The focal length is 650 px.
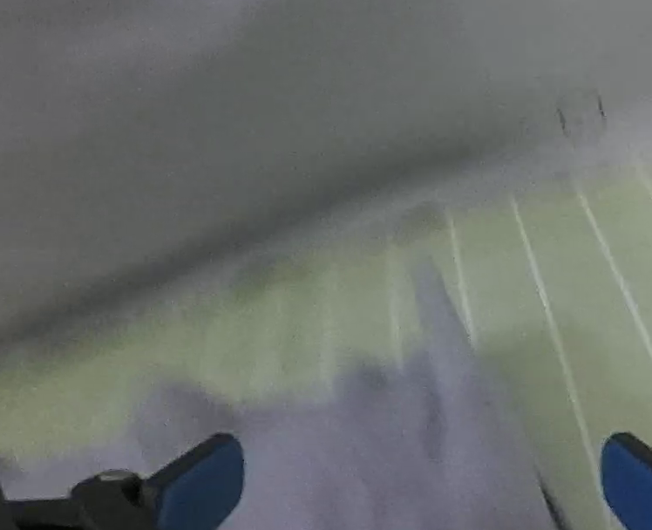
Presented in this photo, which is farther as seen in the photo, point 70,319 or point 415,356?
point 70,319

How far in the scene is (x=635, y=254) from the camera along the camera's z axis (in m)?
0.293

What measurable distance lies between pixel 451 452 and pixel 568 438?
0.156 ft

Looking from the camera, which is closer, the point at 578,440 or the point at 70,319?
the point at 578,440

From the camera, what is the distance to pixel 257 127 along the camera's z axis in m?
0.343

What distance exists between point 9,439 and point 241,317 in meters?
0.203

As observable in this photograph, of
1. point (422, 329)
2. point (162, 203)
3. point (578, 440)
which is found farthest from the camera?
point (162, 203)

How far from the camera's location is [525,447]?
0.238 metres

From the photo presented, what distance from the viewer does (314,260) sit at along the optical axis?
40.0 cm

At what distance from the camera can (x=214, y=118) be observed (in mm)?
336

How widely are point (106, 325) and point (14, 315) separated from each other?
2.75 inches

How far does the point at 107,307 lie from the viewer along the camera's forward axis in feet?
1.384

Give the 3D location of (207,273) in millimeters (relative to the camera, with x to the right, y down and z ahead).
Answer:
(-76, 5, 407)

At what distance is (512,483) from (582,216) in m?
0.168

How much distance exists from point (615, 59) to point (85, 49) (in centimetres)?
28.6

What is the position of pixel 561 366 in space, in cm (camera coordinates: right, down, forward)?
(10.1, 4.4, 26.5)

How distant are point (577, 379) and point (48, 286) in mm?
330

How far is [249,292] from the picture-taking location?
16.26 inches

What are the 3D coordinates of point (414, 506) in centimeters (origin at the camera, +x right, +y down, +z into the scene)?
(3.2, 9.2, 23.4)

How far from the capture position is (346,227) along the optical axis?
39.0 cm

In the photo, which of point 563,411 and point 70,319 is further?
point 70,319

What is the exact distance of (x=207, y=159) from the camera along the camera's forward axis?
35.4cm

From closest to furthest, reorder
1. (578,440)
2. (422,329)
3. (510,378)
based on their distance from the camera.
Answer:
(578,440)
(510,378)
(422,329)
